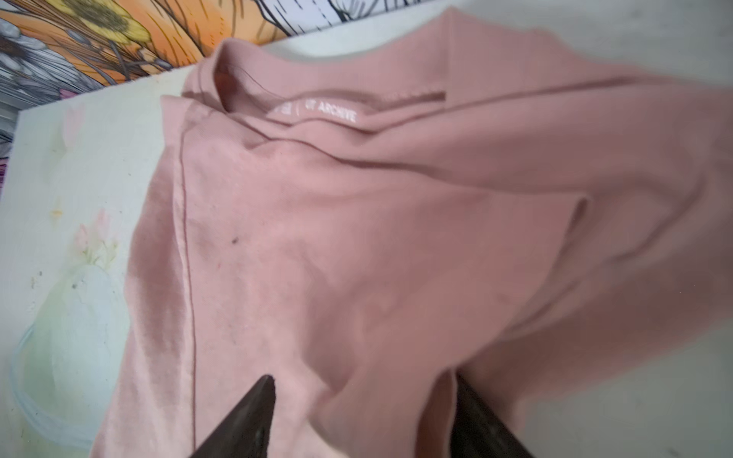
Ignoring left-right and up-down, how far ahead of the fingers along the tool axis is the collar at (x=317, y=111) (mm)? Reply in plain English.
Projected onto the approach axis, the distance from the fingertips to the collar at (x=317, y=111) comes to 86 mm.
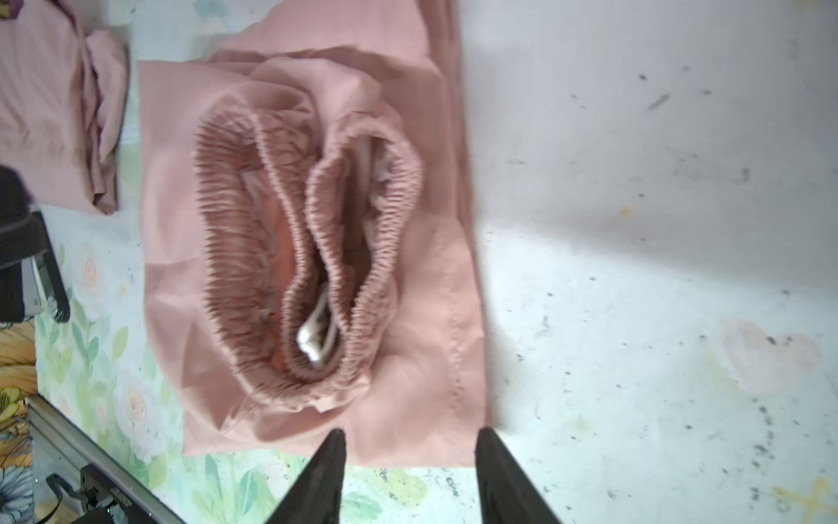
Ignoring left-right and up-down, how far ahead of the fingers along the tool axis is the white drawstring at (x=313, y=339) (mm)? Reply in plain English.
Projected onto the approach axis, the distance from the fingertips to the white drawstring at (x=313, y=339) comes to 60 mm.
